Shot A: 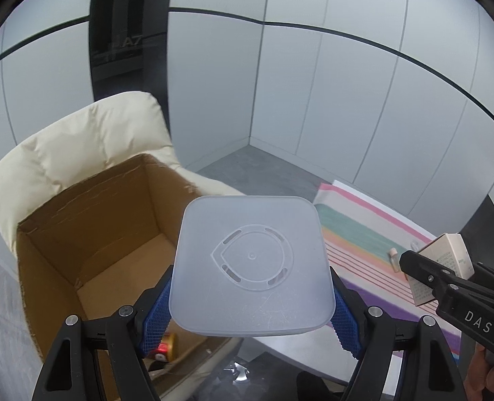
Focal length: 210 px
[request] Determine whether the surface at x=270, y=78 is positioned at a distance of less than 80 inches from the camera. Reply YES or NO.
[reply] YES.
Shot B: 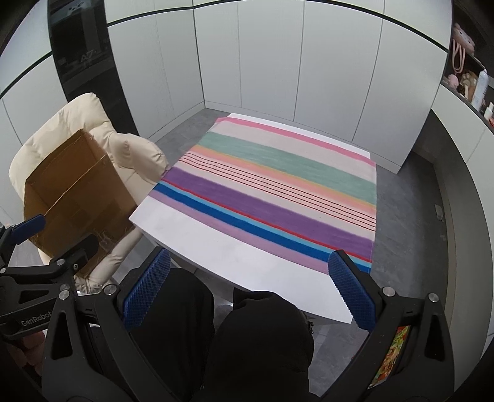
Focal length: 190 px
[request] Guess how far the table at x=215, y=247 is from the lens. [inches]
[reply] 14.6
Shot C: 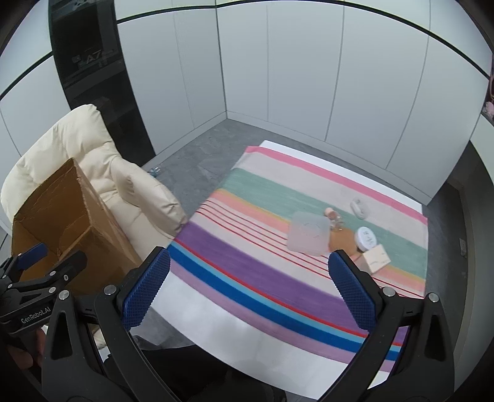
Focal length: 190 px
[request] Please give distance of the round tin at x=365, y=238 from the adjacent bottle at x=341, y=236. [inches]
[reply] 2.2
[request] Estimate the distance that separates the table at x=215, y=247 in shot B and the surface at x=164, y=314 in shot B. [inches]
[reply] 6.8
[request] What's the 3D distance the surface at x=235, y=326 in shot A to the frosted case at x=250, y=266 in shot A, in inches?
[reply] 1.2
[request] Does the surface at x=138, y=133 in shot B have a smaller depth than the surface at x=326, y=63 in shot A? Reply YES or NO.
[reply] NO.
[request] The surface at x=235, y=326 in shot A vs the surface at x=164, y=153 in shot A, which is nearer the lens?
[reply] surface at x=235, y=326 in shot A
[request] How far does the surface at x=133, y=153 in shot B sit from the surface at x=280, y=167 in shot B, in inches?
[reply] 18.2
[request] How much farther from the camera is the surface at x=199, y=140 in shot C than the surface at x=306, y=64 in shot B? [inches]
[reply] 17.5
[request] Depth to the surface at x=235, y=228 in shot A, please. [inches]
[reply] 4.4
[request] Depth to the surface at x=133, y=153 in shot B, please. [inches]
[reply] 20.6
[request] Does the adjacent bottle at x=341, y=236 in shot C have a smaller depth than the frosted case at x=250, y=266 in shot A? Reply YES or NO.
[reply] NO.
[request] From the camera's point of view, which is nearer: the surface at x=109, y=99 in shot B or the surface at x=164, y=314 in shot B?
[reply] surface at x=164, y=314 in shot B
